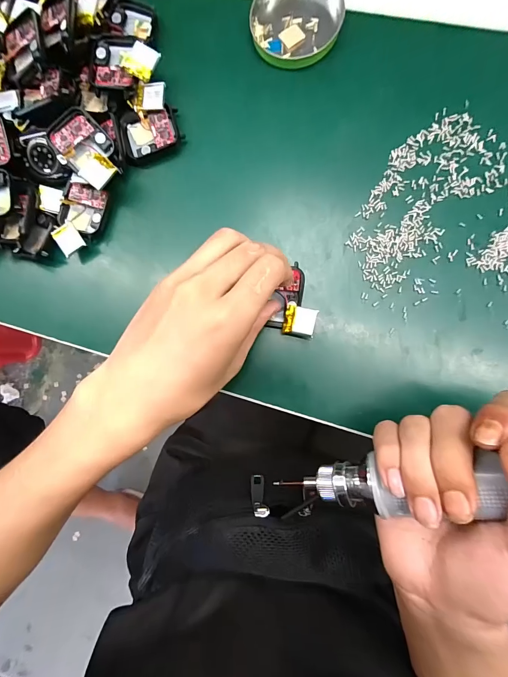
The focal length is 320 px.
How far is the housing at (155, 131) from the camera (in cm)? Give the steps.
Endpoints: (121, 142), (179, 128)
Actual size: about 4.6 cm
Apparent size = sqrt((179 - 121)^2 + (142 - 128)^2) = 60 px
Depth = focal length * actual size / apparent size = 320 * 4.6 / 60 = 24.5 cm
